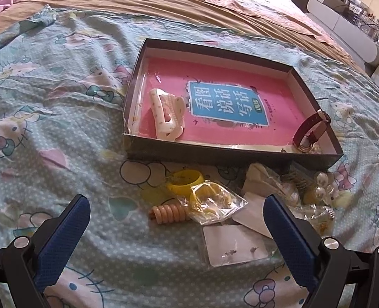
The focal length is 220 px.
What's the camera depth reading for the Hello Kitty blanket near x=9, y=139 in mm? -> 197
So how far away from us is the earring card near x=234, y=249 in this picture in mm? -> 181
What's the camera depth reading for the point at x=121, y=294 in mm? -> 151
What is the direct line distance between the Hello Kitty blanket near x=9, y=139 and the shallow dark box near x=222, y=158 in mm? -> 256
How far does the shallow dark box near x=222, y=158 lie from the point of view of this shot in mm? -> 238
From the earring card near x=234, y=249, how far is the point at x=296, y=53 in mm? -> 573
